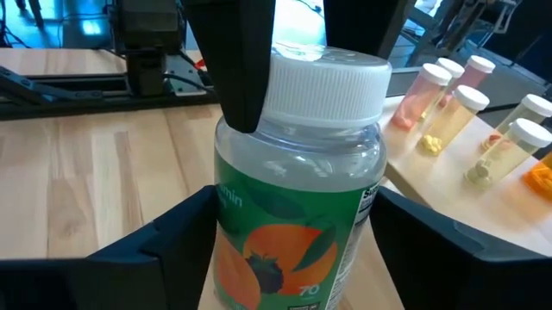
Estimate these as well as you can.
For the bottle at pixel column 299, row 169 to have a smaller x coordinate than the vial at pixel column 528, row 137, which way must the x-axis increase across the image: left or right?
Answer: right
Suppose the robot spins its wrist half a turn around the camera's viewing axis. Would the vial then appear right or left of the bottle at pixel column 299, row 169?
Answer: left
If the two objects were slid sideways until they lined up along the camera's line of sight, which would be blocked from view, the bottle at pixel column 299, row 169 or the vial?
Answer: the vial
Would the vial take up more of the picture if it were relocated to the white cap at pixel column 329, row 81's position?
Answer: yes
